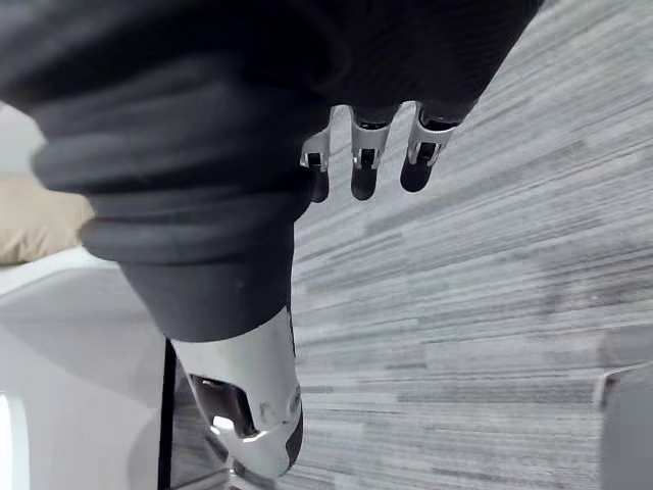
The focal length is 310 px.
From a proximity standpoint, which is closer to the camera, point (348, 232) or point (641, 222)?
point (641, 222)

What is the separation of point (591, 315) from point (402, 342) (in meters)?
0.32

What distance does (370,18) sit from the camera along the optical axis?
5.2 cm

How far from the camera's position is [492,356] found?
1.800ft

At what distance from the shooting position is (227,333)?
0.199ft

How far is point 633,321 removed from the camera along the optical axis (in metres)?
0.44

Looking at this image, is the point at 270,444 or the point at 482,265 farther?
the point at 482,265

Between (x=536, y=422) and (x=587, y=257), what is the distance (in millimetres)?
276

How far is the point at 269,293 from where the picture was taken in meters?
0.06

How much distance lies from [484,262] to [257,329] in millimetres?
613

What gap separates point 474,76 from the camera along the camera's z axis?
0.08 metres

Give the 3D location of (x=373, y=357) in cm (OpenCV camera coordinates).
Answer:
(12.9, 23.4, 70.6)

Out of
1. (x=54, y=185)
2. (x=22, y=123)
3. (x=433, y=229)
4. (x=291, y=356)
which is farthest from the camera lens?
(x=22, y=123)

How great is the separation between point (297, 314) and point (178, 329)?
0.85m

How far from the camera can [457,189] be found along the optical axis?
2.095 ft

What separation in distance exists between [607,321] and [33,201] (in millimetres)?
1303

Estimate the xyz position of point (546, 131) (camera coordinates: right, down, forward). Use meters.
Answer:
(0.408, -0.223, 0.548)

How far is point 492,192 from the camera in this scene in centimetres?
59.2

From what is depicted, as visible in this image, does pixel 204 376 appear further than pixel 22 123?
No

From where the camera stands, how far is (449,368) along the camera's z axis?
59.3cm

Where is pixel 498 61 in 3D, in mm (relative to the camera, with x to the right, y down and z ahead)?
(47, -50, 80)

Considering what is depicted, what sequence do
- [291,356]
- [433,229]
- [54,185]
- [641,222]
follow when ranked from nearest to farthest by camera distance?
[54,185], [291,356], [641,222], [433,229]

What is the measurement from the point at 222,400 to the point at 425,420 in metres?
0.66
